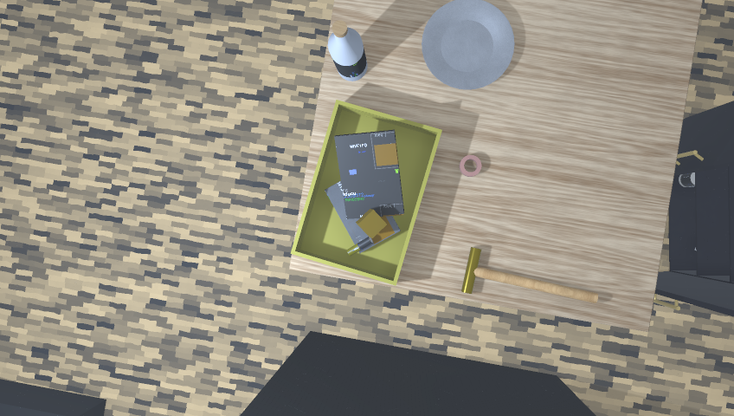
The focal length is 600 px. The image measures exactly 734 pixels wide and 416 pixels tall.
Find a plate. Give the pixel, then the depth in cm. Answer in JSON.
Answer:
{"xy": [467, 43], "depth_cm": 147.9}

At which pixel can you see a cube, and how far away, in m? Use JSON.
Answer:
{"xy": [371, 223], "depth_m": 1.383}

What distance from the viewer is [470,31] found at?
1.479 meters

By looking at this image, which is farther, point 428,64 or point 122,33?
point 122,33

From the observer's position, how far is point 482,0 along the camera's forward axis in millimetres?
1461

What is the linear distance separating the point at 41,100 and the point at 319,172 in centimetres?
145.7

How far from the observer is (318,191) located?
4.908ft

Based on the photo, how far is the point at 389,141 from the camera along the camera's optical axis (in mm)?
1365

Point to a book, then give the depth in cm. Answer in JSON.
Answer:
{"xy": [370, 173], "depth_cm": 139.9}

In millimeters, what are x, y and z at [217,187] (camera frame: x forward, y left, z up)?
(2252, 558, 76)

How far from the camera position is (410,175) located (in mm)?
1483

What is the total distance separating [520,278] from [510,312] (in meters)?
0.780

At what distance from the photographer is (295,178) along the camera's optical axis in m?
2.235

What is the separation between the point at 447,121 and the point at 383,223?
310mm

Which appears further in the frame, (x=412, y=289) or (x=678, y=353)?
(x=678, y=353)

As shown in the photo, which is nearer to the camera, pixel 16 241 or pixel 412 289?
pixel 412 289

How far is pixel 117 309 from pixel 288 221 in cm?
73.0

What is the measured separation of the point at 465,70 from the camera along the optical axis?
1478mm

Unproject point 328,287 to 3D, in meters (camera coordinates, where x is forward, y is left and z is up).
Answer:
(2.220, 0.142, -0.292)

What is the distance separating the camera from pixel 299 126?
88.10 inches
